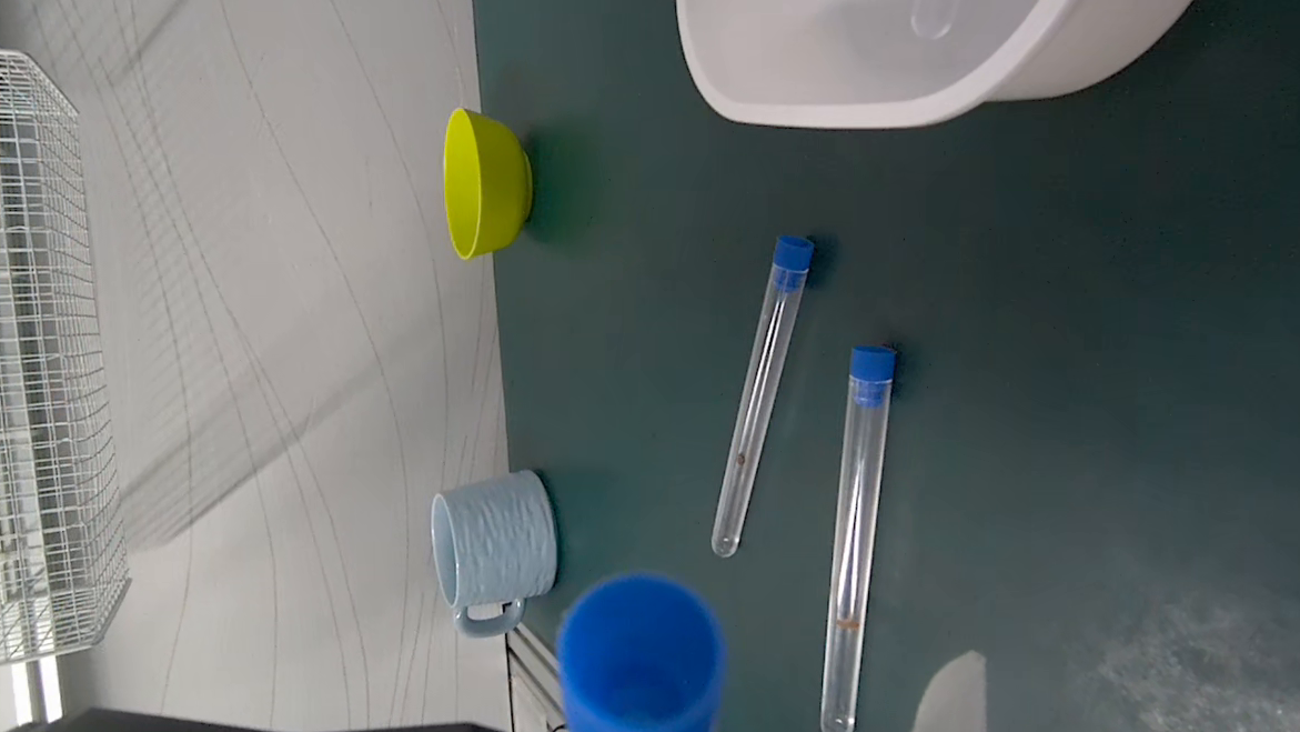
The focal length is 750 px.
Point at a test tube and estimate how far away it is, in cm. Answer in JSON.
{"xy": [794, 249], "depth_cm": 31.2}
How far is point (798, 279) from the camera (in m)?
0.32
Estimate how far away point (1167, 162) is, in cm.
19.4
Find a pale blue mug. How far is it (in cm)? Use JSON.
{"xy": [490, 522], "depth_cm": 60.3}
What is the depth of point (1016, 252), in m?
0.23
